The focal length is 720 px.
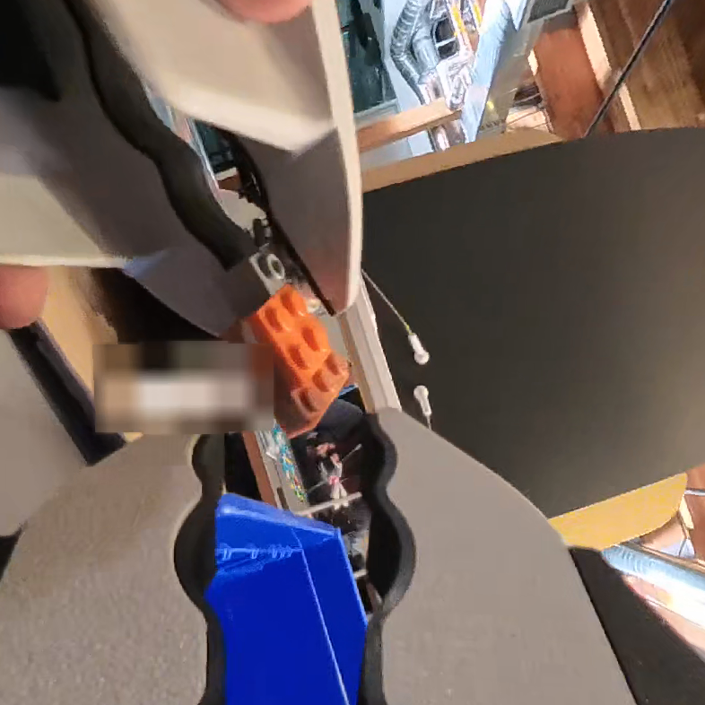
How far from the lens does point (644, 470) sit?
1.938 feet

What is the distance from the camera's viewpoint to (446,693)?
7.1cm

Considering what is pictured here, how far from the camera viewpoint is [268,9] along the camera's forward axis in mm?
119

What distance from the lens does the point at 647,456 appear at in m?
0.60

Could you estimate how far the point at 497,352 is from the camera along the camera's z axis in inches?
22.99

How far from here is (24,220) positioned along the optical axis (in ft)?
0.41

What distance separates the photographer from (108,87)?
14.5 cm

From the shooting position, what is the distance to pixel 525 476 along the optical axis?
0.56 meters
